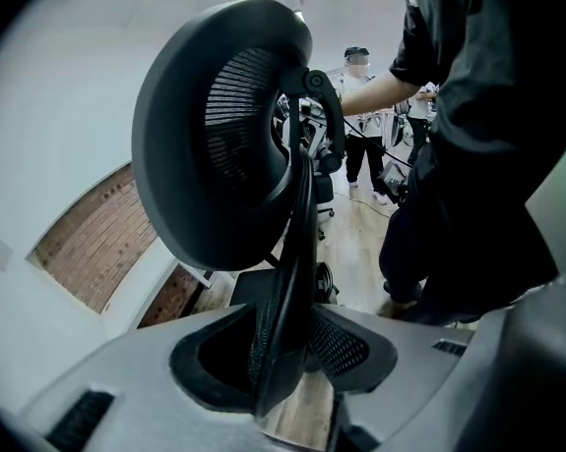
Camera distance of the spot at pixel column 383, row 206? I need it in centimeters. 152.2
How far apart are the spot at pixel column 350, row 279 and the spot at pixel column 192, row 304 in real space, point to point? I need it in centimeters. 158.6
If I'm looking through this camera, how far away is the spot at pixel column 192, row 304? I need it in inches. 52.5
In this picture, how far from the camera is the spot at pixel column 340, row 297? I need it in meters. 0.998
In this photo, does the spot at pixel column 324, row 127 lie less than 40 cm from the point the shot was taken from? yes
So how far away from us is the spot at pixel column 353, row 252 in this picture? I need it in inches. 48.9
